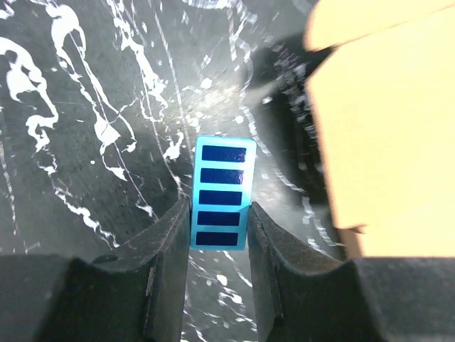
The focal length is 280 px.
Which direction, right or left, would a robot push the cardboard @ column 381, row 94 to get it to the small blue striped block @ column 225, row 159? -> Left.
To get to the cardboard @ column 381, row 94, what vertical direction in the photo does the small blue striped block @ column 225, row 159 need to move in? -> Up.
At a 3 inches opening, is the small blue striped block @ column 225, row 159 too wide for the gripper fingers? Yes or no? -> No.
